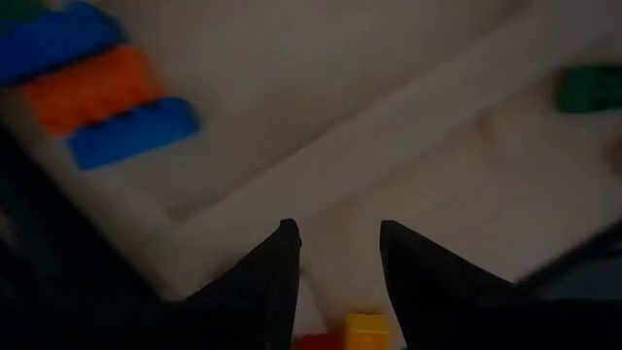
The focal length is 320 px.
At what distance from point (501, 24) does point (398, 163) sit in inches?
4.62

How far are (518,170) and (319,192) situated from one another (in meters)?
0.158

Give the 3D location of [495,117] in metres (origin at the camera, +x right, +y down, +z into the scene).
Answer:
(0.134, -0.045, 0.231)

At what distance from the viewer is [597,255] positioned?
27.2cm

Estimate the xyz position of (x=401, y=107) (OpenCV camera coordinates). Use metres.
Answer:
(0.062, -0.049, 0.220)

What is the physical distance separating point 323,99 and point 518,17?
0.146 meters

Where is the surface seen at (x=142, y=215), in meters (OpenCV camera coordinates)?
(-0.119, 0.026, 0.218)

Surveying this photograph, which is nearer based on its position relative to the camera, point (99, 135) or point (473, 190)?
point (99, 135)

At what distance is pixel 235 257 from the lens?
234 mm

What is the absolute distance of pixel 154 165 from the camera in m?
0.210

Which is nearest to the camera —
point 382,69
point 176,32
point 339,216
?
point 176,32

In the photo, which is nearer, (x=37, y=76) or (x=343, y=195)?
(x=37, y=76)

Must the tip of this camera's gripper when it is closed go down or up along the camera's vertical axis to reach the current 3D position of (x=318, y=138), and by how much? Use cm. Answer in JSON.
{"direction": "up", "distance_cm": 4.6}

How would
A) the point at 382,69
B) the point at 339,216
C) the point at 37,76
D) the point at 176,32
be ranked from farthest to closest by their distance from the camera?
1. the point at 339,216
2. the point at 382,69
3. the point at 176,32
4. the point at 37,76

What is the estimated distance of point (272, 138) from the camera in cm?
21.5

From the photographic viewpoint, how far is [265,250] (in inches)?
3.08

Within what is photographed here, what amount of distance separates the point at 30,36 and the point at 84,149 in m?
0.059

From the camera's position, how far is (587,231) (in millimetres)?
268

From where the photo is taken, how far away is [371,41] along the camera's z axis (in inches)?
8.13

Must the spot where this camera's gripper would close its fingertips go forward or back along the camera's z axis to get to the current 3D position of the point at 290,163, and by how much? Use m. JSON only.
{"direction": "forward", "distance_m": 0.111}

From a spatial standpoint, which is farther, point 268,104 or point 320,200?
point 320,200

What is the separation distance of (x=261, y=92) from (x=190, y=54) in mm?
49

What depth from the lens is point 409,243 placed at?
8.2 cm

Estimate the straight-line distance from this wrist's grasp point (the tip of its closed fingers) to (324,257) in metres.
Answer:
0.140

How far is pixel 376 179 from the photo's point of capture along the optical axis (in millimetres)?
232

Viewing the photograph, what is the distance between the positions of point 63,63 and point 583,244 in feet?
1.309

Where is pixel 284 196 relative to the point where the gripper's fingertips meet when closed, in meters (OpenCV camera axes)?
(-0.031, -0.006, 0.117)
